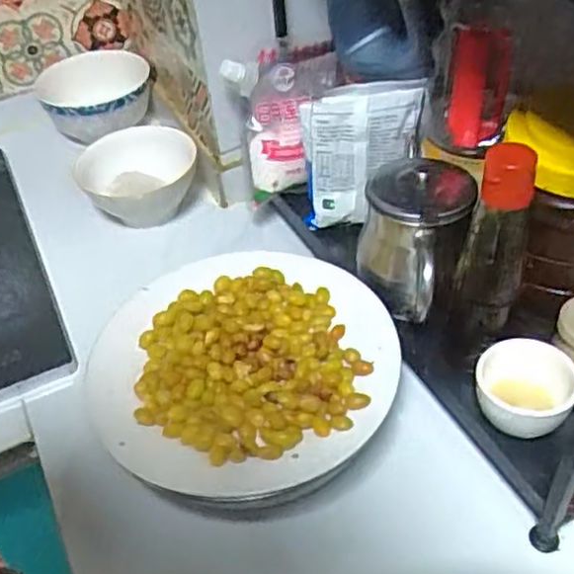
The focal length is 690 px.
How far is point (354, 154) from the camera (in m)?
0.660
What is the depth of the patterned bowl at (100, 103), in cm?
92.1
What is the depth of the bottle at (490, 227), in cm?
50.3
